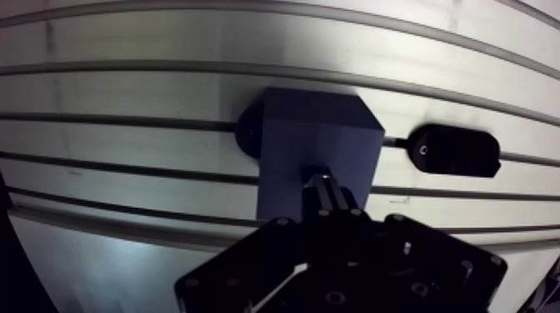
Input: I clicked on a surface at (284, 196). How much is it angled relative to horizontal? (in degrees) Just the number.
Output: 2
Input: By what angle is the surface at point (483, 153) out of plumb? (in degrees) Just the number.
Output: 47
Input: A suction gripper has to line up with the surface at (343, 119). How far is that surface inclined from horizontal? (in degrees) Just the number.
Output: 89
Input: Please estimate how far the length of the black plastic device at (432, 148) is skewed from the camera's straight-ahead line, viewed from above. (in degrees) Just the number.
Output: 88
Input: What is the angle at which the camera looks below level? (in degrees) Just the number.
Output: 62
